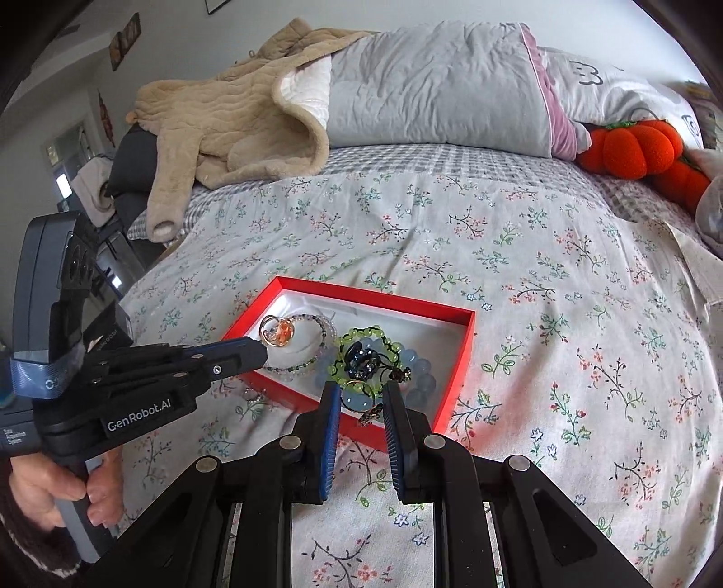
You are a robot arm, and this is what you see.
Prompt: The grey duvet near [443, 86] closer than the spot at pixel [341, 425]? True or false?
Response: False.

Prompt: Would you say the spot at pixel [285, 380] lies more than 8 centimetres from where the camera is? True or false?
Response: True.

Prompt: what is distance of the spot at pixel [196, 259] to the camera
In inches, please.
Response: 17.4 inches.

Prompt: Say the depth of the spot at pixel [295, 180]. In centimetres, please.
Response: 45.8 centimetres.

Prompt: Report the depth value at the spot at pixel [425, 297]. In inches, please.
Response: 10.1 inches.

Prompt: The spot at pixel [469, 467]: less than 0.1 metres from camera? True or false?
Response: True.

